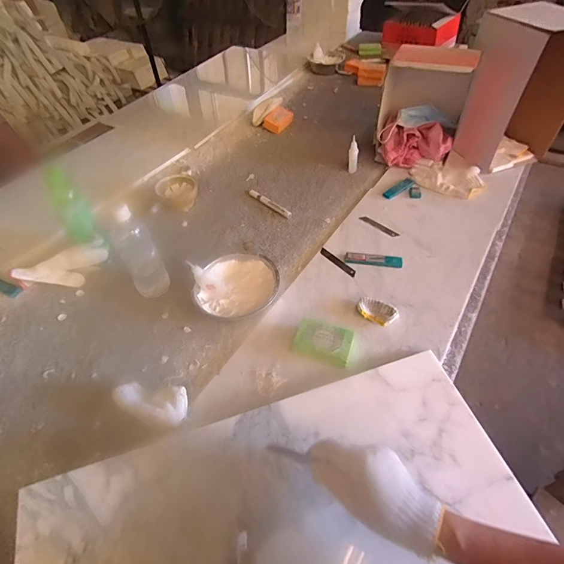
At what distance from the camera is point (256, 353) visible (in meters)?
0.621

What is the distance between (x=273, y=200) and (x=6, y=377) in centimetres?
63.5

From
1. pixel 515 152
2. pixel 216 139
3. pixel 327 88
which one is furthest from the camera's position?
pixel 327 88

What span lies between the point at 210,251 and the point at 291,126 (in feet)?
1.933

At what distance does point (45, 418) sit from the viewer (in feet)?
1.847

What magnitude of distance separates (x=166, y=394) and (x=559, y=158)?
267.1 centimetres

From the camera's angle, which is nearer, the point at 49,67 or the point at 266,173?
the point at 266,173

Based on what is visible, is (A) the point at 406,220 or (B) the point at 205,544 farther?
(A) the point at 406,220

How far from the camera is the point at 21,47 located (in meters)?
2.089

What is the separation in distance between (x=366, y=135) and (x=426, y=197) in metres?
0.304

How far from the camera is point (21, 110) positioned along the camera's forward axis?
7.046ft

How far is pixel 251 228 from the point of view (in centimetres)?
82.7

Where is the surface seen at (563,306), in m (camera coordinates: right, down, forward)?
(1.150, 0.099, 1.484)

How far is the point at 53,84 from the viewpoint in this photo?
224.0 cm

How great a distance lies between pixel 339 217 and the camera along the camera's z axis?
0.848m

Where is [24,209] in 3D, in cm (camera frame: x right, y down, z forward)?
(-61.9, -17.3, 87.1)

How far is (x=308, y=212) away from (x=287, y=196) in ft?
0.257

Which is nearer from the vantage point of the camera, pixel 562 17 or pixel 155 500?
pixel 155 500

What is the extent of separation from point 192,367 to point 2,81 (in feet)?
7.836

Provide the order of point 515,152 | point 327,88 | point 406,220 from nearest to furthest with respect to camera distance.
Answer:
point 406,220 < point 515,152 < point 327,88

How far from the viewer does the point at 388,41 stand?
1452mm

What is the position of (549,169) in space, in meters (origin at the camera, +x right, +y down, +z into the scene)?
(1.610, -0.674, 2.180)

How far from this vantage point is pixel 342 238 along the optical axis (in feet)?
2.600
